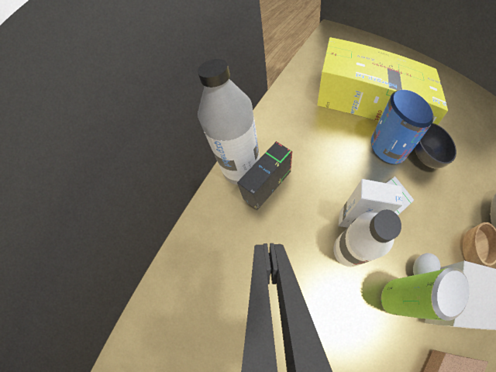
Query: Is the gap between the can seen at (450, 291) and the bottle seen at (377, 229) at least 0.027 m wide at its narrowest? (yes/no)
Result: Yes
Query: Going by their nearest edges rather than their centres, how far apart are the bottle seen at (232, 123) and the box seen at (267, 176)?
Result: ~0.008 m
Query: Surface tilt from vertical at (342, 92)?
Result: ~0°
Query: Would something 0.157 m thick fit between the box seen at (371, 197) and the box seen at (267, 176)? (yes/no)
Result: No
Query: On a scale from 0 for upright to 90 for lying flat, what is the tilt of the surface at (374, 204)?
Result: ~1°
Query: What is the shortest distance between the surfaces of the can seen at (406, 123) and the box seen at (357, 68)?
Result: ~0.016 m
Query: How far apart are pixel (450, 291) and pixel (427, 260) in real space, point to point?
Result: ~0.111 m
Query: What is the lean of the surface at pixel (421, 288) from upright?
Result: ~0°
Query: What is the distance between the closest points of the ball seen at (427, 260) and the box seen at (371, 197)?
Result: ~0.083 m
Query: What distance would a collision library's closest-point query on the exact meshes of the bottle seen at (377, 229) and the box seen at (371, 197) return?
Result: ~0.004 m
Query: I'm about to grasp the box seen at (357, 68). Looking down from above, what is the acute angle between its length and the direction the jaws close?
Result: ~20°
